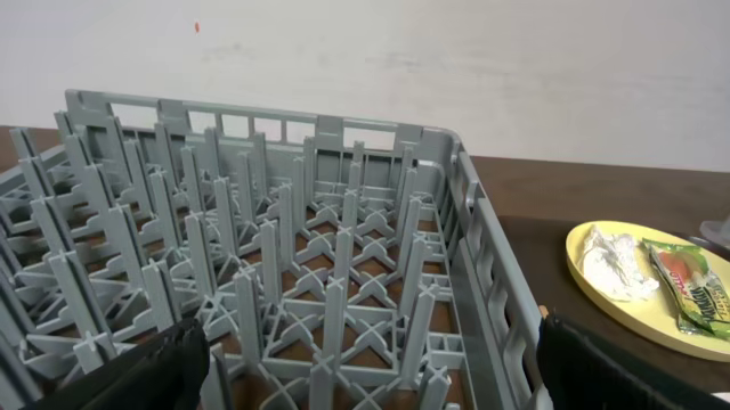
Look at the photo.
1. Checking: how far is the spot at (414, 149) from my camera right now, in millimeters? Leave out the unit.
440
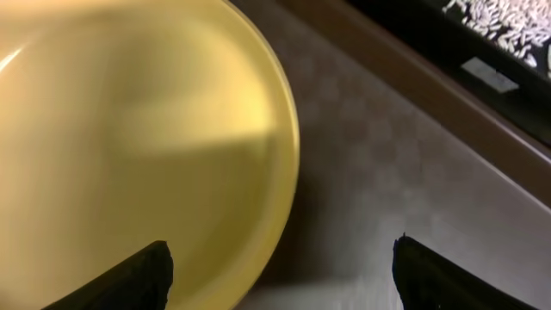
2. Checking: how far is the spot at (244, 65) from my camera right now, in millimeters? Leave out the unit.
145
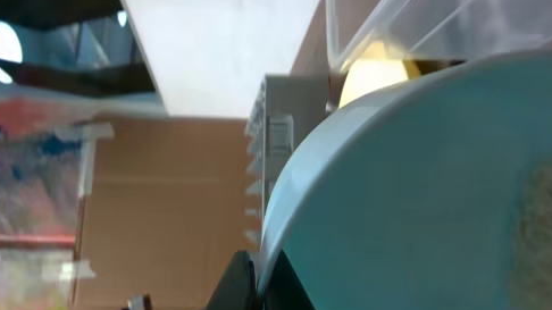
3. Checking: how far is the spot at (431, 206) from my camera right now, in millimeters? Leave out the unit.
127
